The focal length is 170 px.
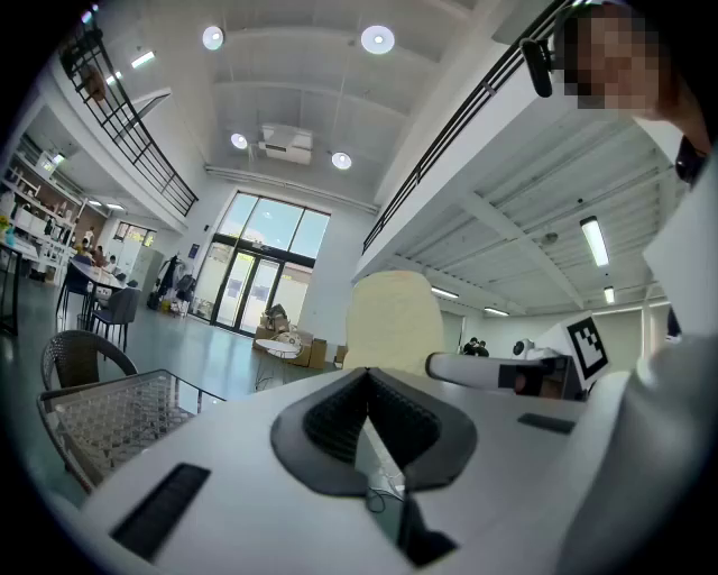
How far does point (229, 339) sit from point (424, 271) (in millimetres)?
4570

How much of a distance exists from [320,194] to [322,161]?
104.4cm

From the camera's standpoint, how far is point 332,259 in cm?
483.7

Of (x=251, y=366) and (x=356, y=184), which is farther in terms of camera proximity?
(x=356, y=184)

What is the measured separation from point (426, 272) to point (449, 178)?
223.2 cm

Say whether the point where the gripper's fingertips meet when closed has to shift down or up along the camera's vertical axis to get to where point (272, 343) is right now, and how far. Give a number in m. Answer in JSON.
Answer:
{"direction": "down", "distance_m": 0.622}

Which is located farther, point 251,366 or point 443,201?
point 251,366

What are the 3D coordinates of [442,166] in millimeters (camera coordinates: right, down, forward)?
(766, -1133, 1314)

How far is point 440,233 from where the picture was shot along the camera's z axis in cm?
220.9

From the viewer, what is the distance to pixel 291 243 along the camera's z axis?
483.5cm

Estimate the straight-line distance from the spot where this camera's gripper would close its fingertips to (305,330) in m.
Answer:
4.59

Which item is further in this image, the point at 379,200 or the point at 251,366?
the point at 379,200

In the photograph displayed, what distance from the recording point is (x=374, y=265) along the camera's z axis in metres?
3.39

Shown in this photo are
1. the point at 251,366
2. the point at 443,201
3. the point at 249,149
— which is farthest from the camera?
the point at 249,149

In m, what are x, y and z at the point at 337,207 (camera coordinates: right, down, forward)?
(-0.772, -2.559, 5.122)

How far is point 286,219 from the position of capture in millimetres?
4935

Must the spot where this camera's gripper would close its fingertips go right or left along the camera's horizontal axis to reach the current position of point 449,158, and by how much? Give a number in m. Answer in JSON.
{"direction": "right", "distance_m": 0.787}

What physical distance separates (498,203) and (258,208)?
19.898 feet

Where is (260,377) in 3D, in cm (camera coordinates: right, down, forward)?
(-147.4, 134.0, 210.9)

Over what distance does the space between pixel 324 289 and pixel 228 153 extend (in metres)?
5.79

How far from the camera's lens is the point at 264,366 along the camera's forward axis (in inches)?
101.37

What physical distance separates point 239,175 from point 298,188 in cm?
207.2

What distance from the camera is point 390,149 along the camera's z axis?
11.964 ft

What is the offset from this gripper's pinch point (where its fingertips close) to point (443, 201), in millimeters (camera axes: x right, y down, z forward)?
(770, -859, 1302)

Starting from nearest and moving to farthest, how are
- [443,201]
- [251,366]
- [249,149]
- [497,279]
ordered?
1. [443,201]
2. [251,366]
3. [497,279]
4. [249,149]

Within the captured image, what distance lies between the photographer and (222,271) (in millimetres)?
4146

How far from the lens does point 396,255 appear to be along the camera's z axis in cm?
311.0
